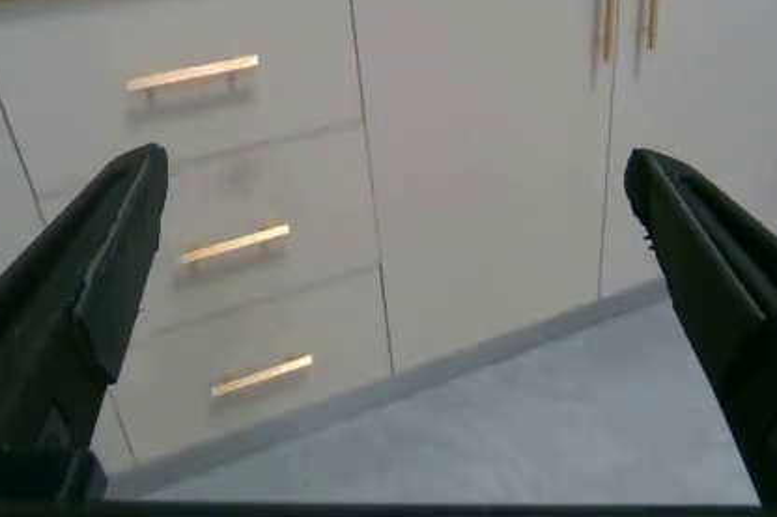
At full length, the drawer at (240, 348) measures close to 41.0 cm.
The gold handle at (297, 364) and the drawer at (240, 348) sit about 9.6 cm from each other.
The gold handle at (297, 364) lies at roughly 93.4 cm from the camera.
